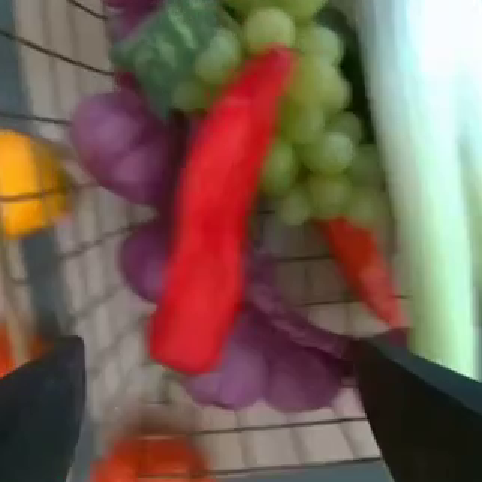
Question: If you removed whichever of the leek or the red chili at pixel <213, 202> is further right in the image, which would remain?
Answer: the red chili

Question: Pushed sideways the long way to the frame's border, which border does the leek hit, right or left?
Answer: left

